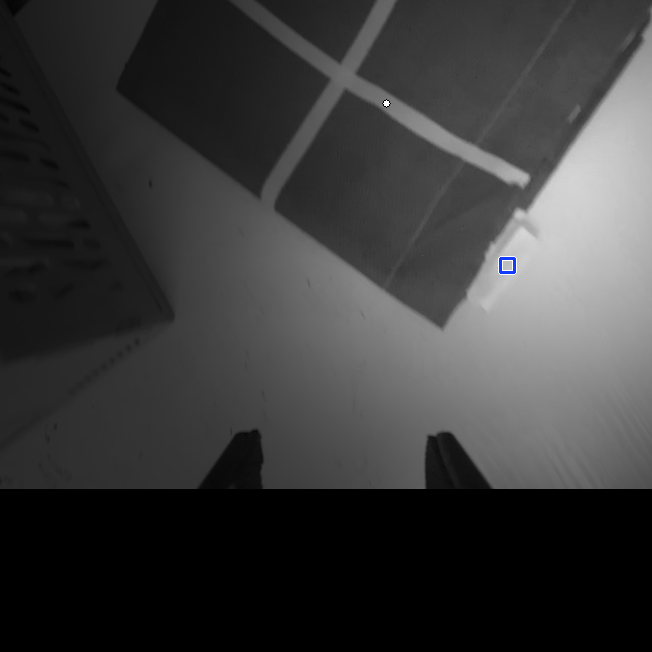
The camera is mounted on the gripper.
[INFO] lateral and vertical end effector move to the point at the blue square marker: Right 8cm / up 0cm.
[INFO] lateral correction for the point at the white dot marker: Right.
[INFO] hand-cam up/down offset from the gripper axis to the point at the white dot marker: Up 7cm.
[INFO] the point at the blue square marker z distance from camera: 18cm.
